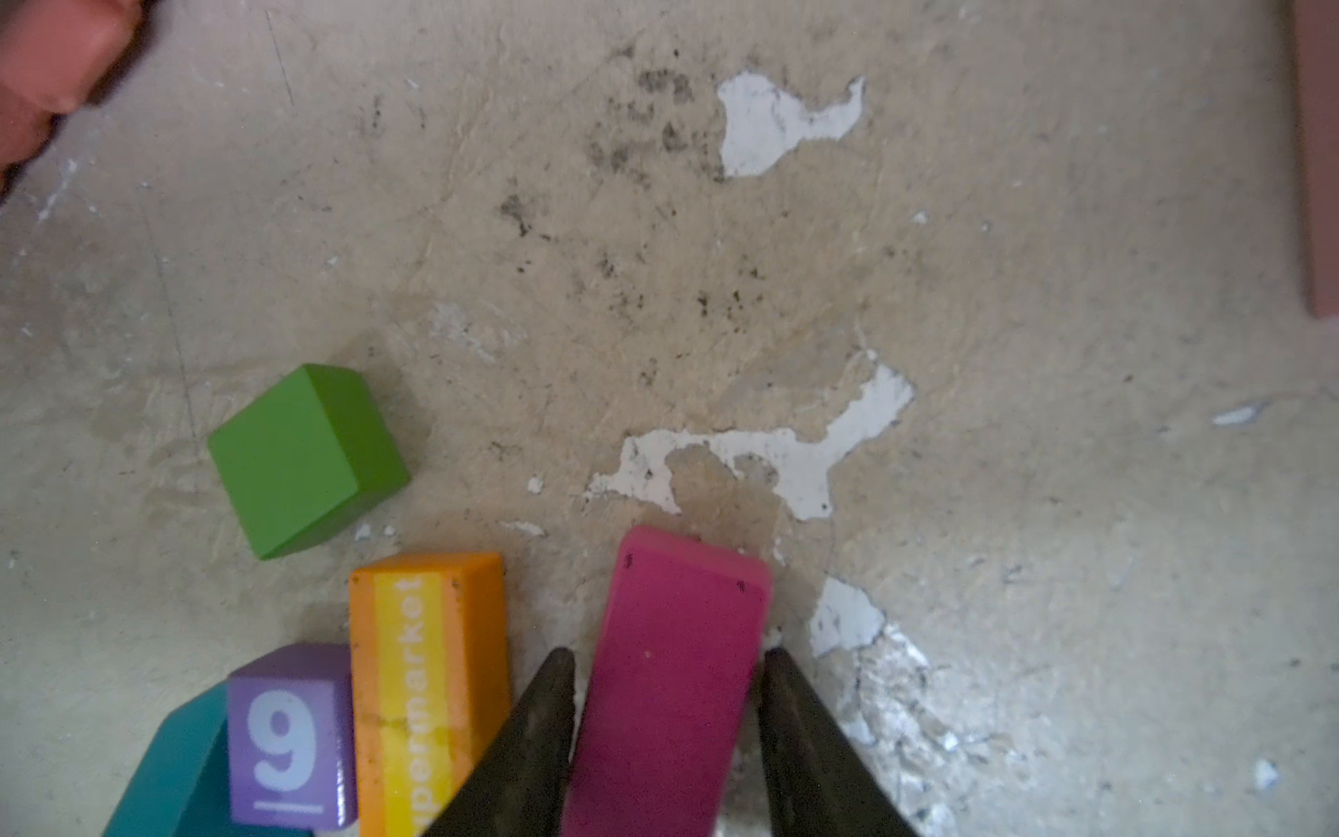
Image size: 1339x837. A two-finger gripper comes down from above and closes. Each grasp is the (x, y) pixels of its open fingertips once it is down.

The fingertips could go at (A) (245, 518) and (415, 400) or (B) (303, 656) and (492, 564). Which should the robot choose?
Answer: A

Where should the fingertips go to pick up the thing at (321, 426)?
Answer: [[190, 429], [484, 494]]

